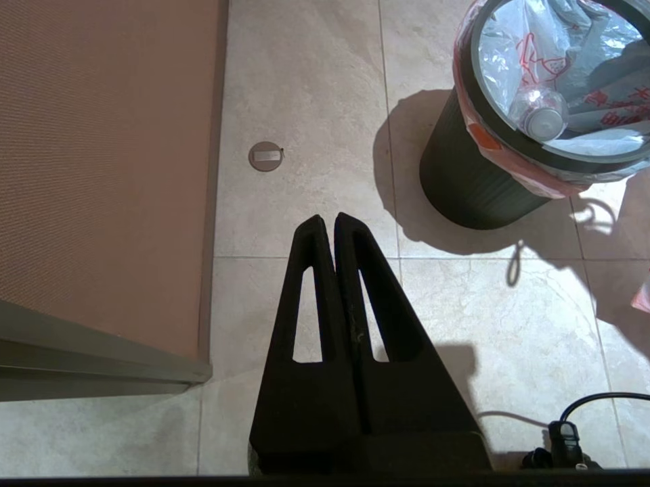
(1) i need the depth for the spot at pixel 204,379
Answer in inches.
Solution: 23.9 in
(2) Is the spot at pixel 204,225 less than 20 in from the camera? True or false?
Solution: false
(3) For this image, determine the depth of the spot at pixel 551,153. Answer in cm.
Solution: 47.2 cm
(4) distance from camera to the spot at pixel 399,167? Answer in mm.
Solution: 808 mm
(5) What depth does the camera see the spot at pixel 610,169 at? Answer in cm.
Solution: 47.7 cm
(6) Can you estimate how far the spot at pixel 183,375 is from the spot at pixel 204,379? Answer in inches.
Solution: 4.6 in
